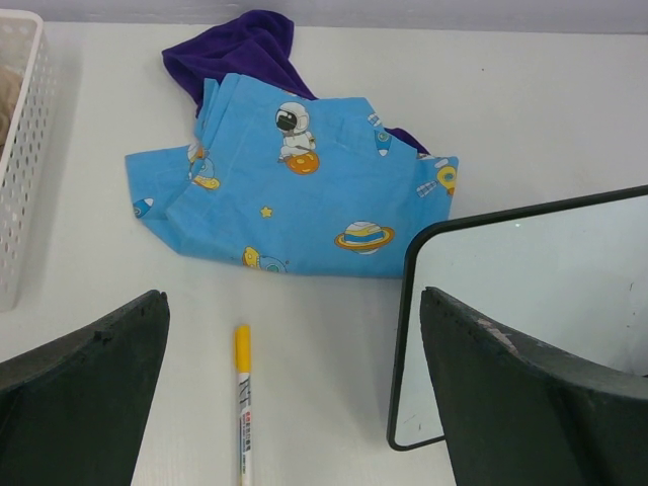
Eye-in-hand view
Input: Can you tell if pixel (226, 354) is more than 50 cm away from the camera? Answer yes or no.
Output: No
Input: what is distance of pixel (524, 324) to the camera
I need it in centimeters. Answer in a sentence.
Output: In camera coordinates, pixel (524, 324) has a depth of 32.0 cm.
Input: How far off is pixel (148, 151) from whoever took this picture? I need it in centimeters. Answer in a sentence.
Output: The z-distance from the camera to pixel (148, 151) is 45.8 cm.
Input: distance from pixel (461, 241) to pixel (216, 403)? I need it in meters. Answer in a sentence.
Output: From pixel (461, 241) to pixel (216, 403) it is 0.243 m.
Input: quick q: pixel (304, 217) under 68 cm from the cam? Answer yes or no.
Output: Yes
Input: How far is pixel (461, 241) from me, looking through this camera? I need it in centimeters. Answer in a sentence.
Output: Seen from the camera, pixel (461, 241) lies at a depth of 25.7 cm.
